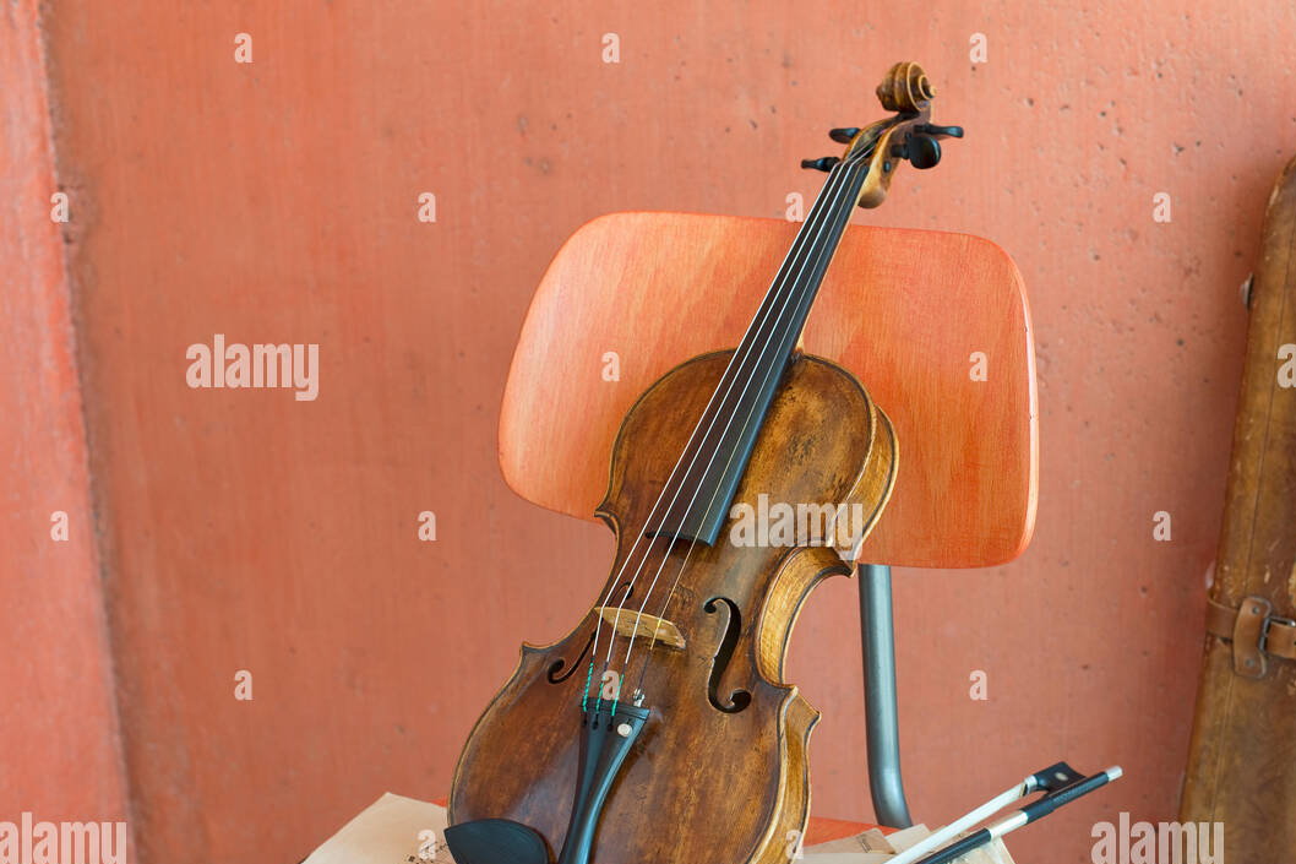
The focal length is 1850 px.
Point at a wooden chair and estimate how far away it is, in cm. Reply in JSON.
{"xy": [695, 308], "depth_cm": 122.2}
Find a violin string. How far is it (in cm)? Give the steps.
Pixel: (711, 419)
Endpoints: (582, 706), (854, 152)
Span in the image = √((854 − 582)² + (706 − 152)²) = 617 px
Actual span ≈ 38.4 cm
Distance from the camera = focal length × actual span / span in the image = 1850 × 38.4 / 617 = 115.1 cm
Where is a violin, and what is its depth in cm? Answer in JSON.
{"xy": [695, 617], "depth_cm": 105.4}
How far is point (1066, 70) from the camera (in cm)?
142.3
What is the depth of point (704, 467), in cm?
110.0
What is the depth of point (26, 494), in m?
1.667
